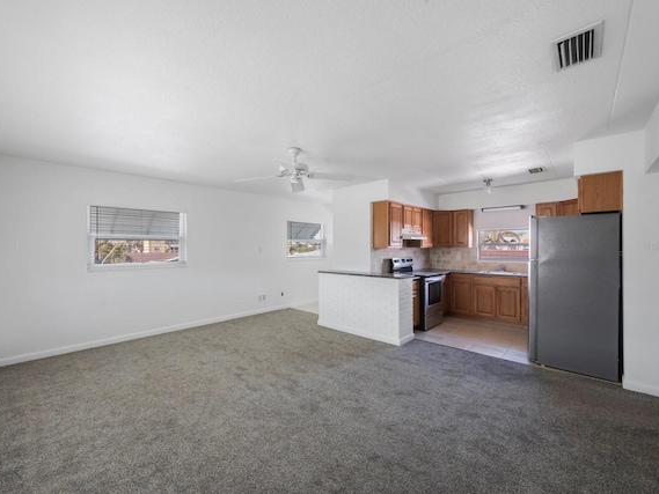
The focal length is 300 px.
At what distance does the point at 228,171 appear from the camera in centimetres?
452

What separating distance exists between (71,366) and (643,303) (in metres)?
6.23

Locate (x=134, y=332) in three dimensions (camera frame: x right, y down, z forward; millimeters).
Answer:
(-3053, 1341, 4609)

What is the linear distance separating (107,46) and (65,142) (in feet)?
7.15

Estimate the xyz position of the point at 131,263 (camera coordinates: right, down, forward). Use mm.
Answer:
(-3149, 257, 4667)

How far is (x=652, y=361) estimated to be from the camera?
3008 mm

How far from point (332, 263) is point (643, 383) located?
13.7 feet

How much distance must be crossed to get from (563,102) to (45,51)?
3.62 metres

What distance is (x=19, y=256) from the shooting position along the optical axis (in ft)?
11.9

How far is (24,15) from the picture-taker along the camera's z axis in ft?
4.78

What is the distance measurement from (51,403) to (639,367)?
220 inches

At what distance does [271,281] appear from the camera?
21.9 ft

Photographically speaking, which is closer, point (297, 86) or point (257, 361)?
point (297, 86)

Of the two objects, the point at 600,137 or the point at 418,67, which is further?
the point at 600,137

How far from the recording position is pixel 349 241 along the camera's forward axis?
18.3ft

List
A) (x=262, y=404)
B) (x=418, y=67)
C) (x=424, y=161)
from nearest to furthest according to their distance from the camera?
1. (x=418, y=67)
2. (x=262, y=404)
3. (x=424, y=161)

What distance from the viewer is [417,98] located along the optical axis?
7.85 ft

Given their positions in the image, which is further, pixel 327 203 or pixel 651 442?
pixel 327 203

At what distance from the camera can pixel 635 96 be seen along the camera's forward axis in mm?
2396

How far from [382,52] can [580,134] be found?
2.62 metres

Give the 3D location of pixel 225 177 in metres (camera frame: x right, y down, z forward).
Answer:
(-1.71, -1.14, 4.87)

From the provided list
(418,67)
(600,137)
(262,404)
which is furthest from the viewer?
(600,137)

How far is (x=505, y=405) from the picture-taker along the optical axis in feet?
8.94
